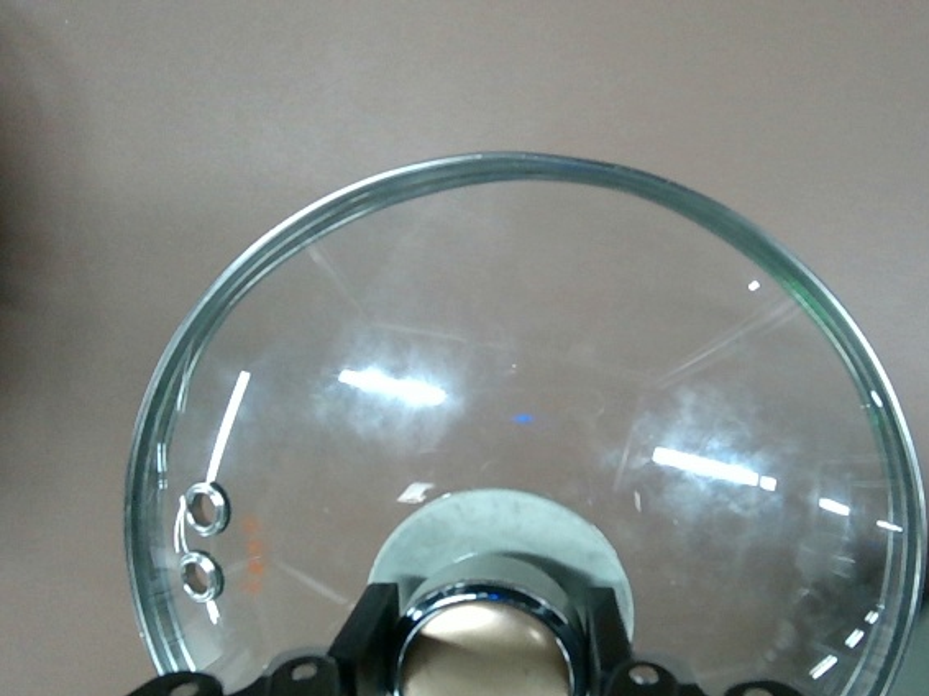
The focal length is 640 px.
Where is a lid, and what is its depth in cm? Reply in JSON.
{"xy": [315, 393], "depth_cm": 22.2}
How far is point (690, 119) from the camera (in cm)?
38.7
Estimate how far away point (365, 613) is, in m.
0.14
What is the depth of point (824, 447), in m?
0.33
